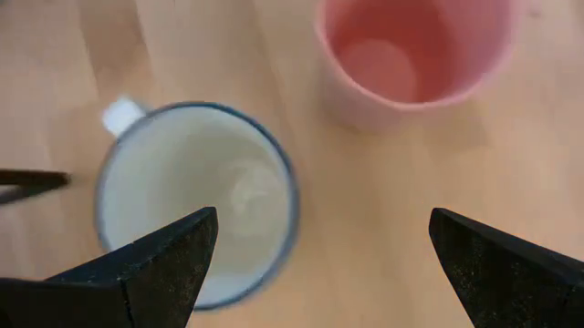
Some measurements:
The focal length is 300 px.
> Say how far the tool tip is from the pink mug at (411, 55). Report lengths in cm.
I'd put it at 16.7cm.
